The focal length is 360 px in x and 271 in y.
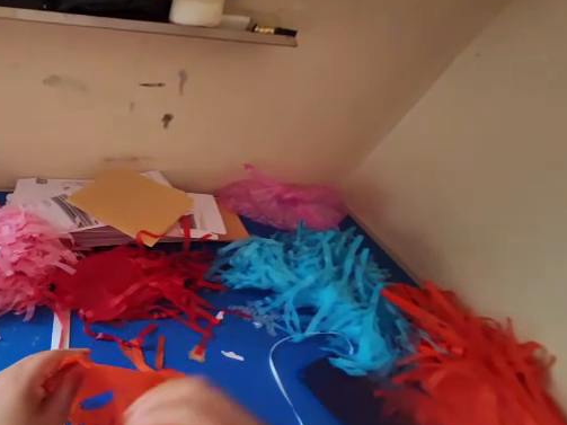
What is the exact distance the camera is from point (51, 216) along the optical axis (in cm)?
47.3

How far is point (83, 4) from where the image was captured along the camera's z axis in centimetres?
34.8

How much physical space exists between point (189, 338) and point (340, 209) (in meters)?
0.467

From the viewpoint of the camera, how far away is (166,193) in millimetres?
631

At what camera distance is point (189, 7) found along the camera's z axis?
1.342 ft

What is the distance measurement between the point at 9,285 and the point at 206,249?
32.4 centimetres

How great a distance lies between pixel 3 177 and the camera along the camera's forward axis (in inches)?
22.16

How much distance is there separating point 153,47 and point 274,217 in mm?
448

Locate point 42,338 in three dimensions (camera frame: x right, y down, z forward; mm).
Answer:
(-292, 223, 385)

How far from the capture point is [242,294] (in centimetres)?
57.5

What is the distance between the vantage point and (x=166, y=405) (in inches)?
7.89

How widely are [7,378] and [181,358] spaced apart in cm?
25.9

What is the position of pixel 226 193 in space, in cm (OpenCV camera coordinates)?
(-11.4, -5.5, 79.1)

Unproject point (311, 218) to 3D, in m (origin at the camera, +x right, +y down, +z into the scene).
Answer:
(0.045, 0.016, 0.728)

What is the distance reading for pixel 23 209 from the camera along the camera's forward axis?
421 millimetres

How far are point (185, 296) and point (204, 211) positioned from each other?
0.239m

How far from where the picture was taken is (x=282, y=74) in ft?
2.036
